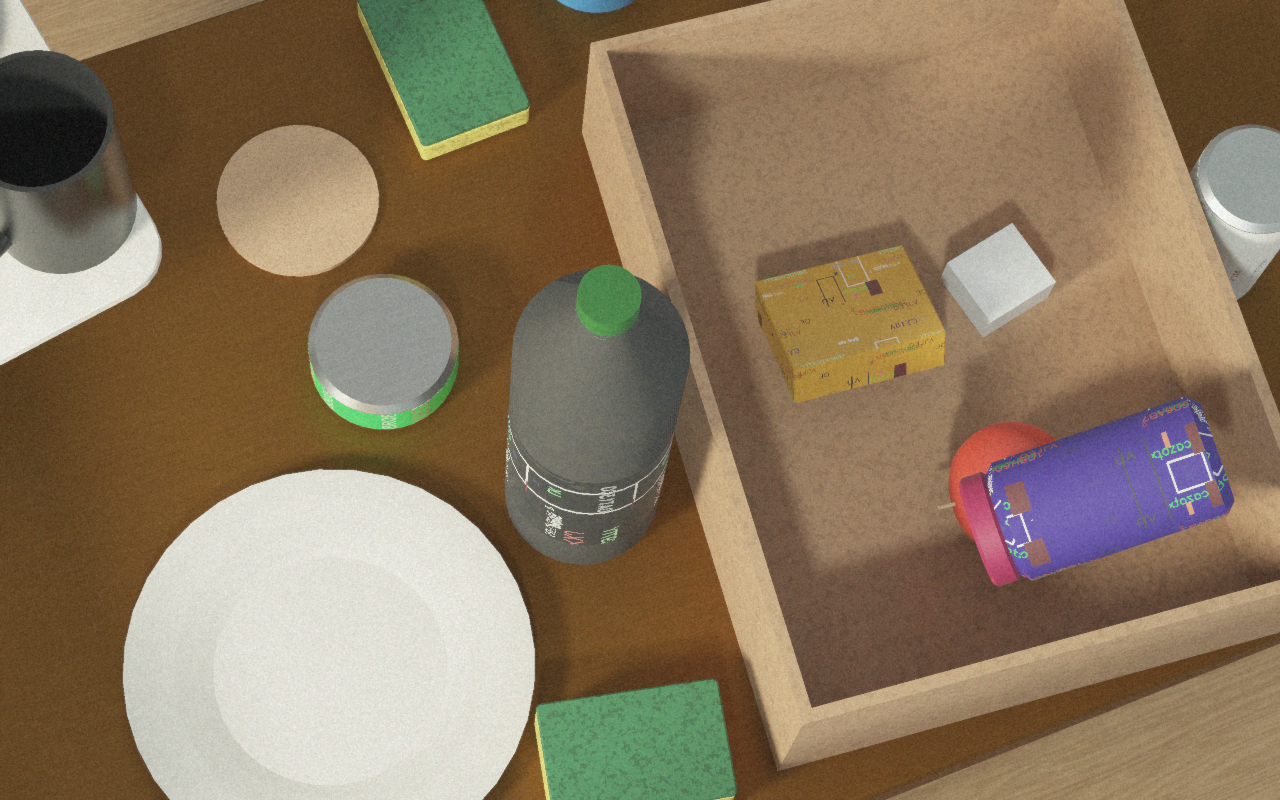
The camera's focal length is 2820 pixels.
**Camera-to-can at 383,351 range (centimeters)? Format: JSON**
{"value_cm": 159}

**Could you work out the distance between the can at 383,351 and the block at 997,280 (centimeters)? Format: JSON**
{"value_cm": 36}

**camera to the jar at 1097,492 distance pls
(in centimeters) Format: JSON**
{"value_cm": 147}

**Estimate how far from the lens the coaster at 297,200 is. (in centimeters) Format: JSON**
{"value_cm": 165}

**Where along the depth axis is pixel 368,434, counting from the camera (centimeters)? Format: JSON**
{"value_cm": 161}

